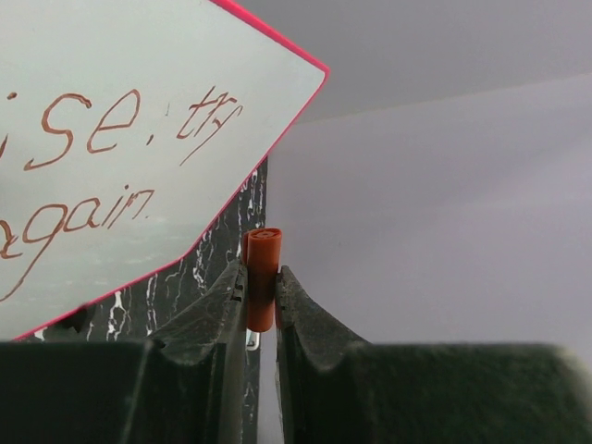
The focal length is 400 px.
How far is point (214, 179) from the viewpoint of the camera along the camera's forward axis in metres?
0.387

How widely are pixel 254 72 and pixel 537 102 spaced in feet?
2.300

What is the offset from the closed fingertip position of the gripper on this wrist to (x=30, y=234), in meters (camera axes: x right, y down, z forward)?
(-0.134, -0.012, 0.063)

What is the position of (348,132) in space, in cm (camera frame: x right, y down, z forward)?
(11.4, -19.7, 89.7)

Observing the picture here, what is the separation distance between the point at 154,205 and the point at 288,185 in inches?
23.52

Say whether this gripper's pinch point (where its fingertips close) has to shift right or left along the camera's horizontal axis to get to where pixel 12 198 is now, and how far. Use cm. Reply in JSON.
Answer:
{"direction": "left", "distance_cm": 12.1}

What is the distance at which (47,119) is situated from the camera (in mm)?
161

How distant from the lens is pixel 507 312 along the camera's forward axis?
2.270ft

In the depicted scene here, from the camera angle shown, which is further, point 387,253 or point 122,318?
point 387,253

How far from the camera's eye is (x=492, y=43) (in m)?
0.711

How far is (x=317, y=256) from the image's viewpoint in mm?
830

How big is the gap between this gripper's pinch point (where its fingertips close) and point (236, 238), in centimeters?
58.6

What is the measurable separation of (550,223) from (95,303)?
719 millimetres

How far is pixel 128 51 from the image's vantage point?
6.69 inches

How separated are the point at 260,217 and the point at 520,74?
573 millimetres

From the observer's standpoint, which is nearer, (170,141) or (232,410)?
(232,410)

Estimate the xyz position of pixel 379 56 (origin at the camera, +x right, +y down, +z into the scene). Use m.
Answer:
(0.151, -0.301, 0.742)

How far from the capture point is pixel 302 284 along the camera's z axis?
82.1 cm

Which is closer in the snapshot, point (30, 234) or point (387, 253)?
point (30, 234)

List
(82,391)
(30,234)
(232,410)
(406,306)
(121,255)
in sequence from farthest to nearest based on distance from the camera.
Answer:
(406,306)
(121,255)
(30,234)
(232,410)
(82,391)

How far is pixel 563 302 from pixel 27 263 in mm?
747

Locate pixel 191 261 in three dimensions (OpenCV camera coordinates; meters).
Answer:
(-0.155, 0.058, 0.584)

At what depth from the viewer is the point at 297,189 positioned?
0.894m

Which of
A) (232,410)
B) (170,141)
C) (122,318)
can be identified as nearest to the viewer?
(232,410)

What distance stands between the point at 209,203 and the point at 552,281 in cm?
58.7

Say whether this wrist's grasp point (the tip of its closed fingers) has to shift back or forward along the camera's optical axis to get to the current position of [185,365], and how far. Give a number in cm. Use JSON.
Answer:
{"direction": "back", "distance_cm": 10.3}

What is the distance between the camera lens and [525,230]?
721mm
